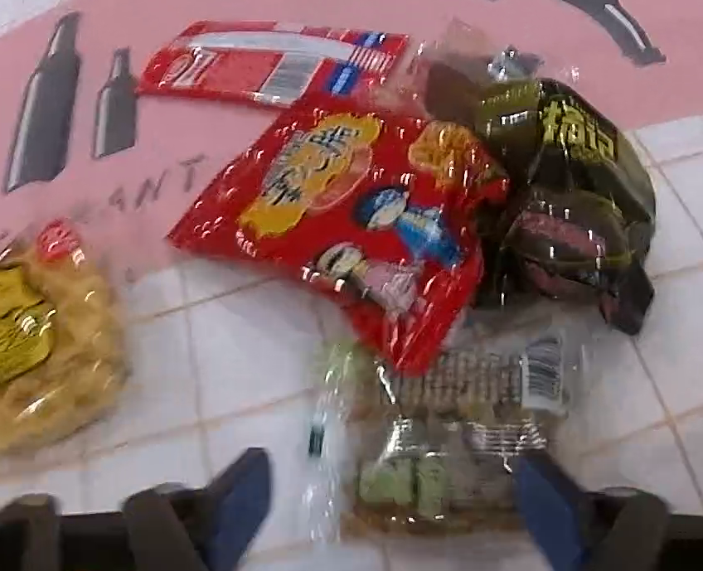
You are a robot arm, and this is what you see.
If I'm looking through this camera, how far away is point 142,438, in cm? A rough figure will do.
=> 20 cm
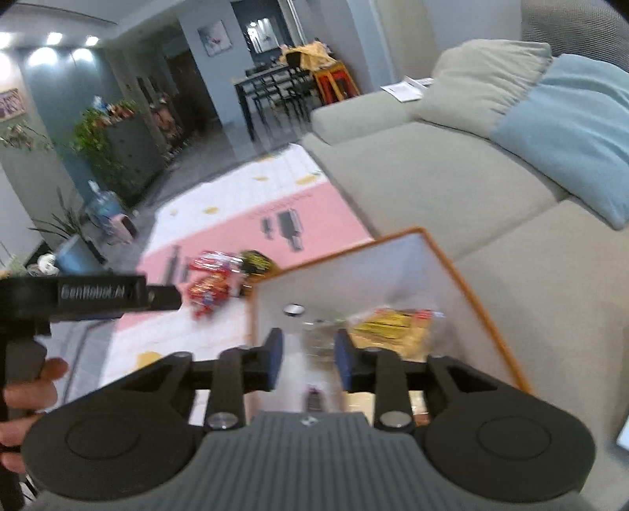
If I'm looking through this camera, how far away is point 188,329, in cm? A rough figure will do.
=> 47 cm
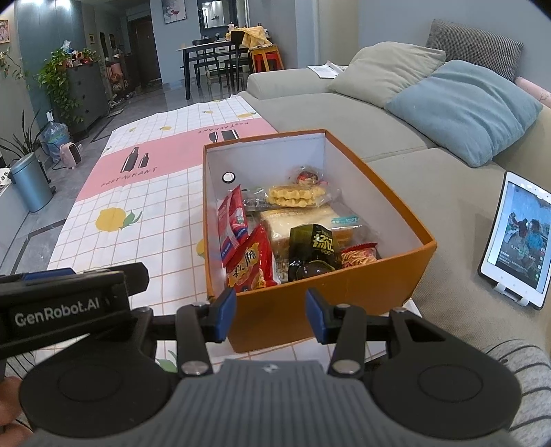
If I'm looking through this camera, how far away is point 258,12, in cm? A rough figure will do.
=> 269 cm
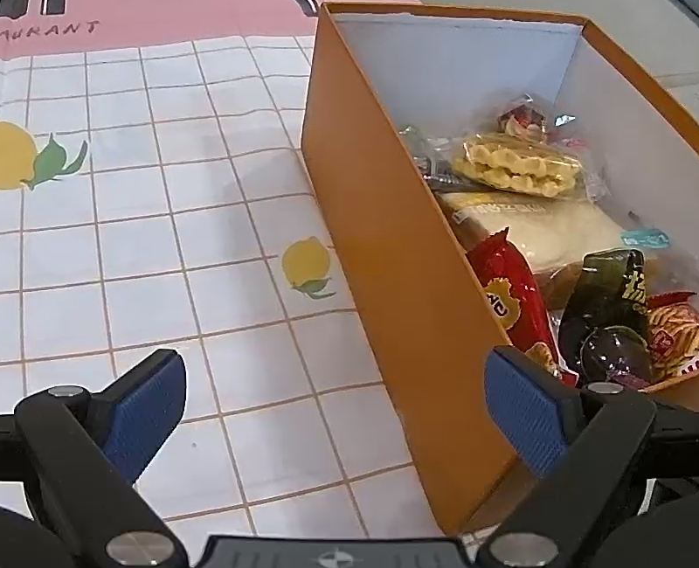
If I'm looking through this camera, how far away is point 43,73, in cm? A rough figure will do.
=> 46 cm
